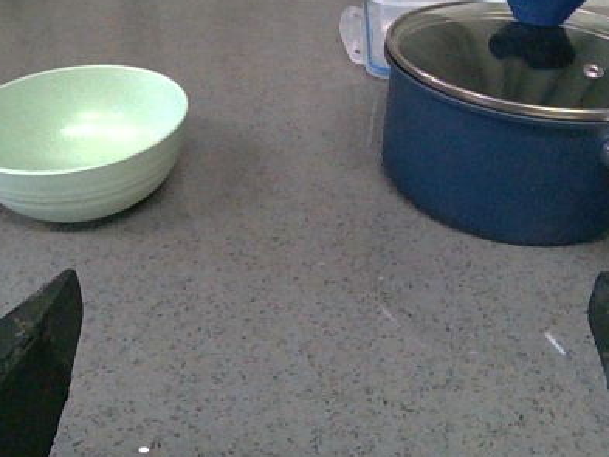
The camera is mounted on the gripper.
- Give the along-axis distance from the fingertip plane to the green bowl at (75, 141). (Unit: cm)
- 29.3 cm
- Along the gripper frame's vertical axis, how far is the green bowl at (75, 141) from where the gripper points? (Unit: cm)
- 13.9 cm down
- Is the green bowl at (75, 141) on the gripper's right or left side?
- Left
